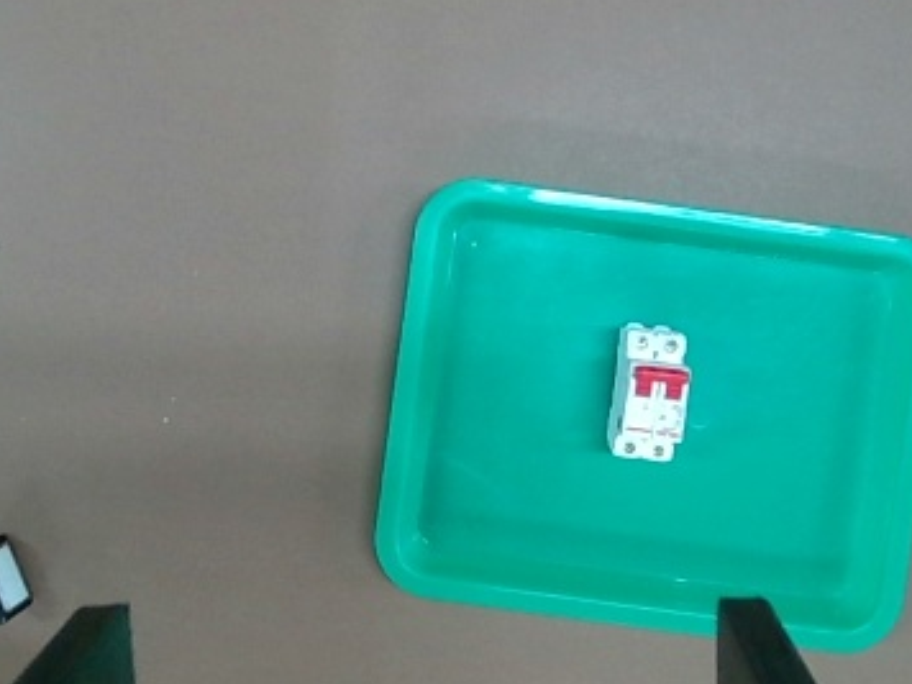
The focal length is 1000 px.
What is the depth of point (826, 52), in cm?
63.1
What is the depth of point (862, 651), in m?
0.642
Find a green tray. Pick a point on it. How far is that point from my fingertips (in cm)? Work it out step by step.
Where the fingertips would meet: at (425, 618), depth ≈ 16.4 cm
Green tray: at (782, 503), depth ≈ 64.0 cm
Ahead = object depth - fingertip depth = 64.0 - 16.4 = 47.6 cm
Right of the fingertips ≈ 19.9 cm
Down from the fingertips ≈ 9.9 cm
Distance = √(ahead² + right² + down²) = √(47.6² + 19.9² + 9.9²) = 52.5 cm
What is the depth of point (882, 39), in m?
0.631
